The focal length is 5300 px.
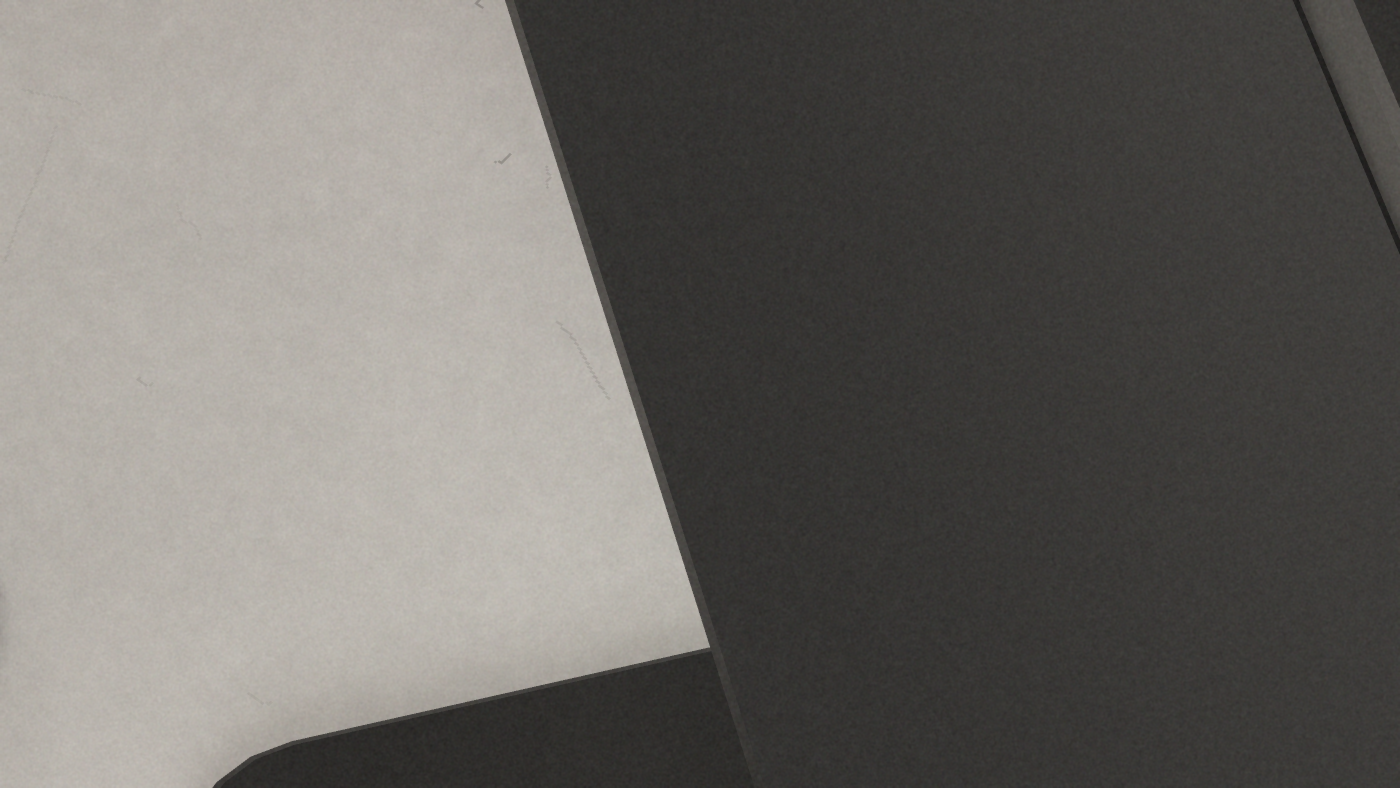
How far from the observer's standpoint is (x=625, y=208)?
0.806 meters

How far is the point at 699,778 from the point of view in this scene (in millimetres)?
955

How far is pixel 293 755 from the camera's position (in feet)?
3.137

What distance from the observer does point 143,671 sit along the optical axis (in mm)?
977

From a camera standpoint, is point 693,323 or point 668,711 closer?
point 693,323

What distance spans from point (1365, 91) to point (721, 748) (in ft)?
1.788

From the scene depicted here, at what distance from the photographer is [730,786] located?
95.4 centimetres

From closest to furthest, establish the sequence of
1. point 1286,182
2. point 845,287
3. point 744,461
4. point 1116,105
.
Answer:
1. point 1286,182
2. point 1116,105
3. point 845,287
4. point 744,461

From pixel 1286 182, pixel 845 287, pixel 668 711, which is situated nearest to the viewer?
pixel 1286 182

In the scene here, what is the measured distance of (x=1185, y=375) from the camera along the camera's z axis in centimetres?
49.6

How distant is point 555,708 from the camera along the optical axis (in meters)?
0.962

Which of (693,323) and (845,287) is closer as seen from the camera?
(845,287)

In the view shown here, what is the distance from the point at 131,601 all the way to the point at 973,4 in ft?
1.520

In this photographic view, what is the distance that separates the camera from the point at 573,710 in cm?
96.2

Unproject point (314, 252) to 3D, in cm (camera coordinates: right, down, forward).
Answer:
(-7.5, -2.8, 103.0)

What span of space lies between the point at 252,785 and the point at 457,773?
37 mm

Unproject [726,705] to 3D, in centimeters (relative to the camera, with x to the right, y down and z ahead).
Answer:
(0.5, 5.7, 96.3)

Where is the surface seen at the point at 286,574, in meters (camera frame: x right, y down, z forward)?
(-0.077, 0.034, 0.989)

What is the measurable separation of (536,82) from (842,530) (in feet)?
0.673

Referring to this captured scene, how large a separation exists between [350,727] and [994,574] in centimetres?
38.7

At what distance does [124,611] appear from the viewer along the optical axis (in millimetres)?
984

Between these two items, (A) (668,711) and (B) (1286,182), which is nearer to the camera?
(B) (1286,182)

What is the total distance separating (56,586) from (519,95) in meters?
0.143
